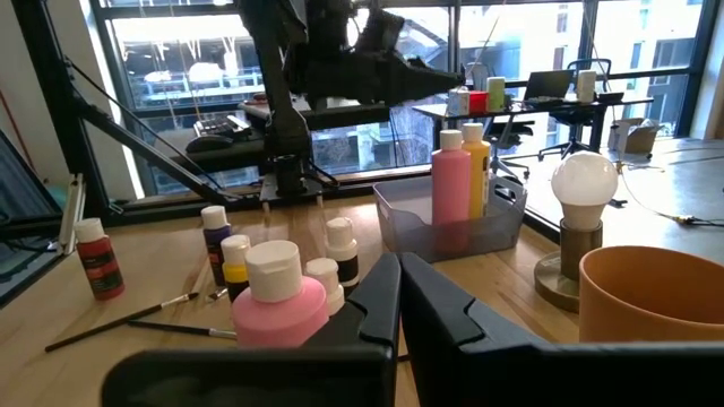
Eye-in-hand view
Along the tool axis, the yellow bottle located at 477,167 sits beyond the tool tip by 390 millimeters.
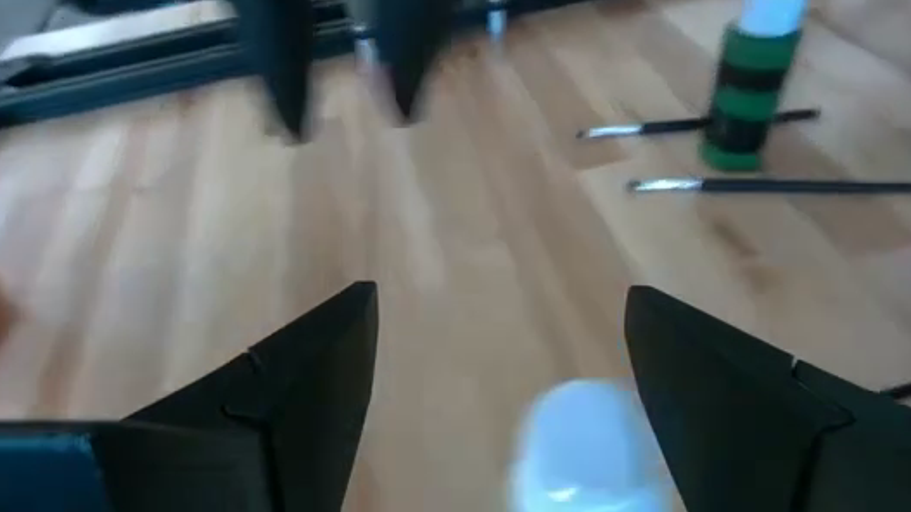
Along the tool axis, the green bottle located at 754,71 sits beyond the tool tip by 173 millimeters.
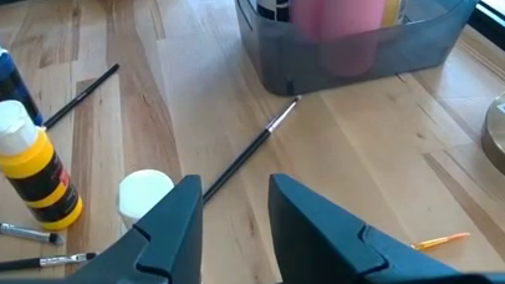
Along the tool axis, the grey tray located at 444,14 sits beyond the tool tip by 238 millimeters.
